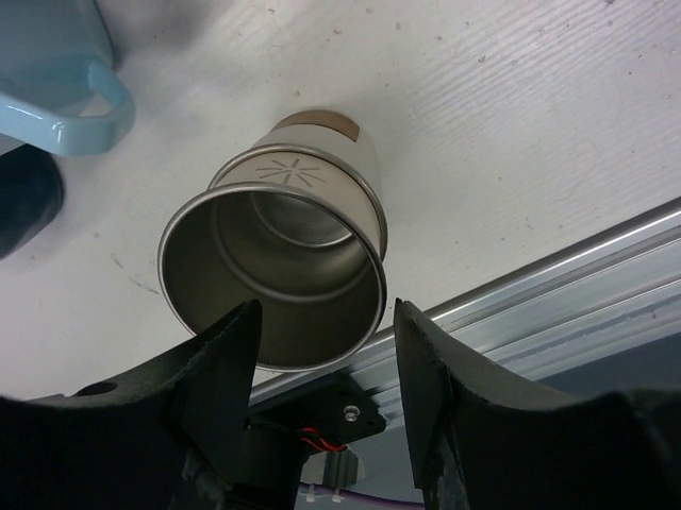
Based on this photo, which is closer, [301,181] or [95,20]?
[301,181]

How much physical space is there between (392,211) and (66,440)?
0.727 ft

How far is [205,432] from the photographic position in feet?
0.29

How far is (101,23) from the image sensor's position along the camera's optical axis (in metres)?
0.21

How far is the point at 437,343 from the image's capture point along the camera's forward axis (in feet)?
0.32

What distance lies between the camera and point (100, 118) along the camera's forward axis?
0.492 feet

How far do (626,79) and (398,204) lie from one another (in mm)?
130

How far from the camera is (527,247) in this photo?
0.843ft

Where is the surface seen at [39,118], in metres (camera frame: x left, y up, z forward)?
(0.104, 0.047, 0.138)

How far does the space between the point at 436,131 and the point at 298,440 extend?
0.27 meters

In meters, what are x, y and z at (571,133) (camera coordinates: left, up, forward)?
(-0.119, 0.066, 0.218)

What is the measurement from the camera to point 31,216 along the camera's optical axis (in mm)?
242

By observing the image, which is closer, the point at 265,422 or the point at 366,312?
the point at 366,312

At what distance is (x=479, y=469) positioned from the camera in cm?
6.6

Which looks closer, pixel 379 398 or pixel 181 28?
pixel 181 28

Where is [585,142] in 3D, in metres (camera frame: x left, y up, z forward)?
(-0.127, 0.062, 0.219)

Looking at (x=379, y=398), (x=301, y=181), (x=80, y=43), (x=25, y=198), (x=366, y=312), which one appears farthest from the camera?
(x=379, y=398)

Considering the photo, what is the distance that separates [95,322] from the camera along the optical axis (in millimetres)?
335

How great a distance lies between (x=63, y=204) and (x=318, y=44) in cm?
20.2

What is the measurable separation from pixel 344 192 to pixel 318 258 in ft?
0.25

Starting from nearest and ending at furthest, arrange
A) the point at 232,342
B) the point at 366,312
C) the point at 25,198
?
the point at 232,342
the point at 366,312
the point at 25,198

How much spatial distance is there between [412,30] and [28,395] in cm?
46.8

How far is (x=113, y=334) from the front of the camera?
13.41 inches
